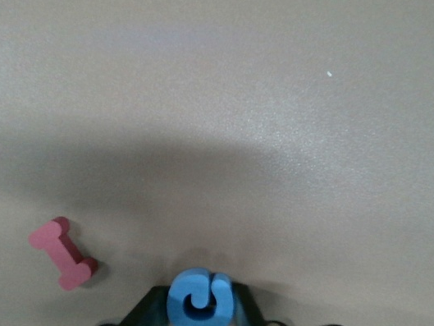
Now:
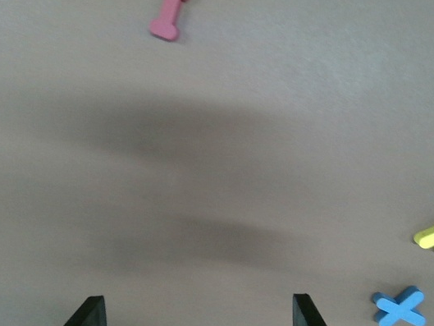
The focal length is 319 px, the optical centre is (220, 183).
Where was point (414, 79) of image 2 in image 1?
[293, 311]
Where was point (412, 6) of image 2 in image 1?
[283, 234]
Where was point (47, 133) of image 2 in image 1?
out of view
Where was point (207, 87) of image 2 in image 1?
[38, 309]
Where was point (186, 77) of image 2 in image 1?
[10, 296]
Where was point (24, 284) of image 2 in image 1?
out of view
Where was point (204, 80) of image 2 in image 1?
[34, 300]
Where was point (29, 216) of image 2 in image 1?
out of view
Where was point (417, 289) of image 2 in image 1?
out of view
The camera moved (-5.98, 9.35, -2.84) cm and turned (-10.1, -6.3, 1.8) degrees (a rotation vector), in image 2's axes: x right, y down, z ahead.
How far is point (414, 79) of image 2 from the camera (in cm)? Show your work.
Match in image 1: (293, 311)
Lens distortion: small
Corrected for the turn = (293, 311) rotated by (10.1, 6.3, -1.8) degrees = (329, 250)
Shift in y = 250 - 79 = 171 px
Pixels from centre = 250 - 183 = 67 px
Depth = (focal length * move down - pixels from centre * move ahead) / shift = (319 * 9.35 - 67 * (-2.84)) / 171 = (2982.65 - (-190.28)) / 171 = 3172.93 / 171 = 18.6 cm
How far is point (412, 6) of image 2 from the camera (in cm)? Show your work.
Match in image 1: (283, 234)
Lens distortion: small
Corrected for the turn = (283, 234) rotated by (10.1, 6.3, -1.8) degrees = (320, 175)
Shift in y = 175 - 6 = 169 px
Pixels from centre = 175 - 183 = -8 px
Depth = (focal length * move down - pixels from centre * move ahead) / shift = (319 * 9.35 - (-8) * (-2.84)) / 169 = (2982.65 - 22.72) / 169 = 2959.93 / 169 = 17.5 cm
